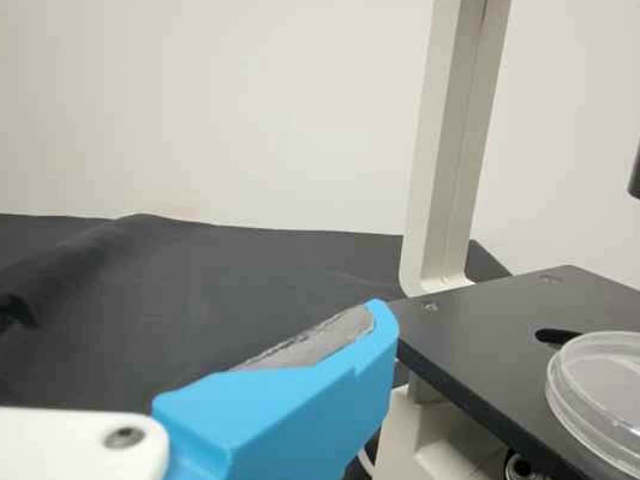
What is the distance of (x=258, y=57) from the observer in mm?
874

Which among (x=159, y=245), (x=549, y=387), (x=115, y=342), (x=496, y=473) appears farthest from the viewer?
(x=159, y=245)

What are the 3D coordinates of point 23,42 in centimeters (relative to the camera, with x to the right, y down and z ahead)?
(-50.7, -33.8, 90.6)

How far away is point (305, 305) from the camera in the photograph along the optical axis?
674 millimetres

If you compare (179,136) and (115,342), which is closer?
(115,342)

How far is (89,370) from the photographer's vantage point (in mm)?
516

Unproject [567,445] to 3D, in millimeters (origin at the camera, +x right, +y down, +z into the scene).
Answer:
(86, 72, 185)

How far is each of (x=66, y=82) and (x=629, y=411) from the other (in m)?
0.976

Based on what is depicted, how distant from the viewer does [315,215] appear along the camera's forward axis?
956 mm

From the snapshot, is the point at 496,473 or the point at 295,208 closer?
the point at 496,473

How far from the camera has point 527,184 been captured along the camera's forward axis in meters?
0.853

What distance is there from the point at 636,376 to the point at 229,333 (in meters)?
0.453

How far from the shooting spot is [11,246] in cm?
86.3

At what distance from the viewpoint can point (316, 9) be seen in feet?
2.765

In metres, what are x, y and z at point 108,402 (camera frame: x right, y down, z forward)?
(-0.192, 0.148, 0.476)

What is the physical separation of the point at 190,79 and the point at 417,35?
0.384 metres

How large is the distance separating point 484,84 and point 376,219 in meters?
0.647

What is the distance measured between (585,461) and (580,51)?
29.92 inches

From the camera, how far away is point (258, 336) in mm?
592

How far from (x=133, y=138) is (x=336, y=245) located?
413mm

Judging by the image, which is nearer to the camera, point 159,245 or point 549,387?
point 549,387

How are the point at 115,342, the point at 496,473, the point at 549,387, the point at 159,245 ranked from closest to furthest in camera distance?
the point at 549,387, the point at 496,473, the point at 115,342, the point at 159,245

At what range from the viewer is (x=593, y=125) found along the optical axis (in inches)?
31.86
